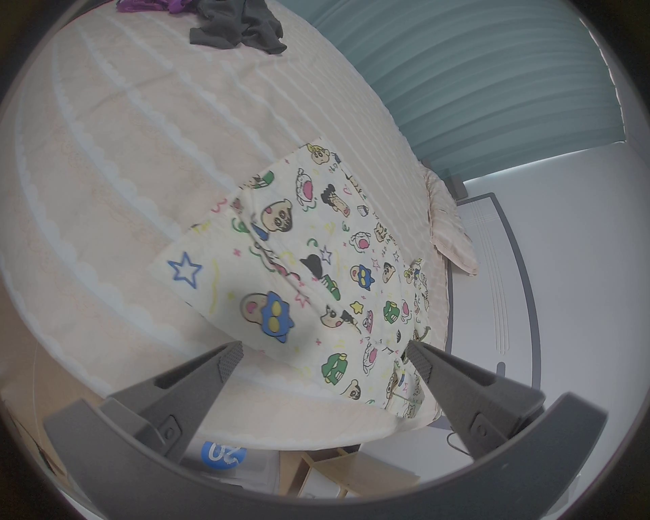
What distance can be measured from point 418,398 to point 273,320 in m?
0.42

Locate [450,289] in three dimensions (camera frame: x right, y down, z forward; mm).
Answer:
(715, 166, 861)

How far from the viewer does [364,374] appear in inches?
9.87

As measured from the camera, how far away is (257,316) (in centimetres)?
14.9

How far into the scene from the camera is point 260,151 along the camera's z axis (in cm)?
19.9

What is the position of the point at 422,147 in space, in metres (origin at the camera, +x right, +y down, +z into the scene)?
(0.838, -0.960, 1.222)

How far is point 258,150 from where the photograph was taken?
7.74 inches

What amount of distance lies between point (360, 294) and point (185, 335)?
0.795ft

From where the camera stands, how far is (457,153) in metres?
1.13

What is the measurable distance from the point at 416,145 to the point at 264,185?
1603 millimetres

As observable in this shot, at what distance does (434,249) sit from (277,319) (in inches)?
31.37

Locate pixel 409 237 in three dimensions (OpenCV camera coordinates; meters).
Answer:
(0.267, -0.072, 0.514)

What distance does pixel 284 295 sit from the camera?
17.7cm

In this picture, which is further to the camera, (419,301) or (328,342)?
(419,301)

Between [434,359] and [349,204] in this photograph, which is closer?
[434,359]

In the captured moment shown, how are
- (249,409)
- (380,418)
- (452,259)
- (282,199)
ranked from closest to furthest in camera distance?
(249,409), (282,199), (380,418), (452,259)

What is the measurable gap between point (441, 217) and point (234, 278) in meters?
0.93

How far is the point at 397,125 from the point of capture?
111.7 cm

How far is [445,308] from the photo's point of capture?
2.454 ft

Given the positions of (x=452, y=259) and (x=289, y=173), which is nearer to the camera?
(x=289, y=173)

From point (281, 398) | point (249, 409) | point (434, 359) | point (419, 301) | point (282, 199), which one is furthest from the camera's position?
point (419, 301)

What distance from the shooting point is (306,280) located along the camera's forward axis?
18.3 cm

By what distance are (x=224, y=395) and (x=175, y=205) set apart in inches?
7.17
